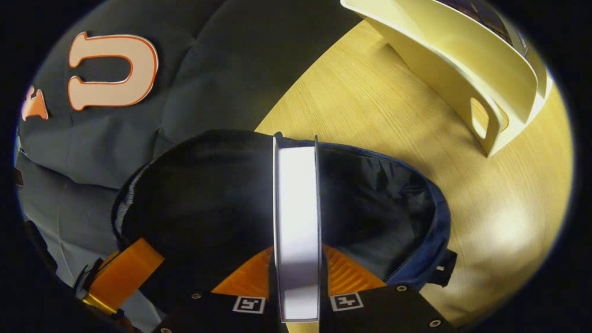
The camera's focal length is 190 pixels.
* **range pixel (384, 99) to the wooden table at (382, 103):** 9 millimetres
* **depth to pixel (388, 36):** 174 millimetres
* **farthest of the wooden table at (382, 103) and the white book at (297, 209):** the wooden table
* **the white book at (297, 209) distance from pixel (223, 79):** 433 millimetres
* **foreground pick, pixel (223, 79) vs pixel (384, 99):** pixel (384, 99)
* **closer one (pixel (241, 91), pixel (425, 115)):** pixel (425, 115)
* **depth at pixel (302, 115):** 477 millimetres
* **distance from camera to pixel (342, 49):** 390 millimetres
